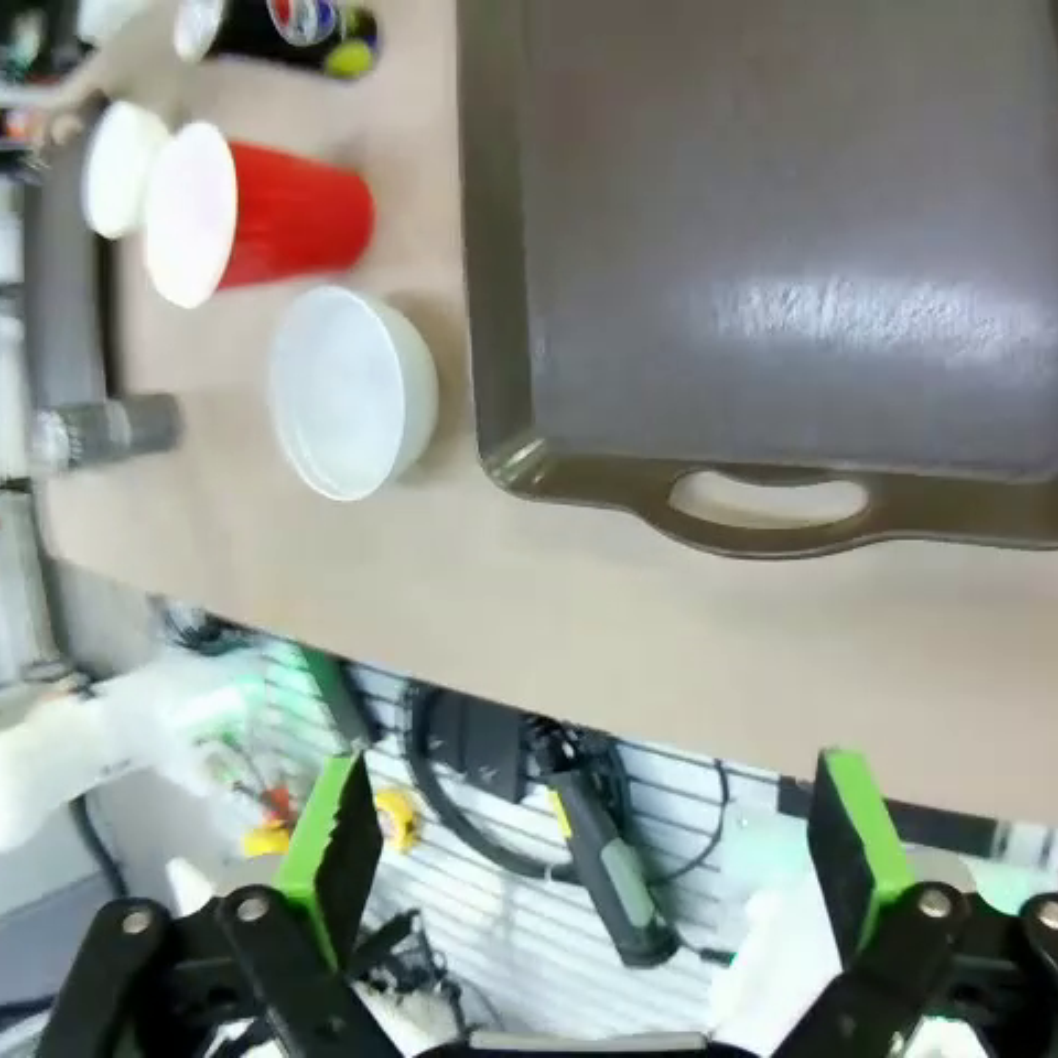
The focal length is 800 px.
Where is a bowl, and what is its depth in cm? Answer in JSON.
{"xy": [353, 395], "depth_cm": 44.1}
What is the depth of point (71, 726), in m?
0.742
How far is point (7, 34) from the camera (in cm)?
180.8
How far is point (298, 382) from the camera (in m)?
0.445
